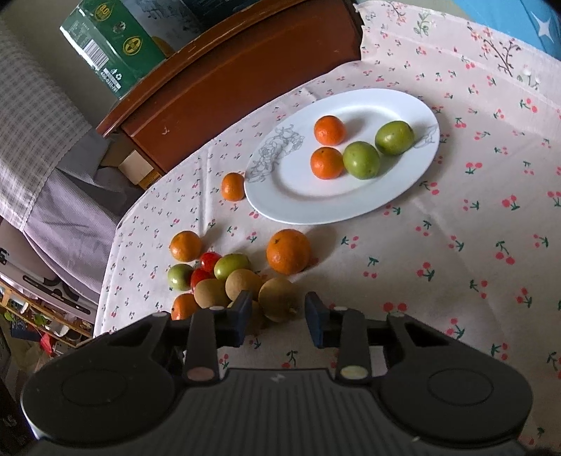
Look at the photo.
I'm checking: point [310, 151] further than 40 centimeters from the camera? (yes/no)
no
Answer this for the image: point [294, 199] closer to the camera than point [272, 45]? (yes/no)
yes
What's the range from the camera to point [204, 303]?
18.9 centimeters
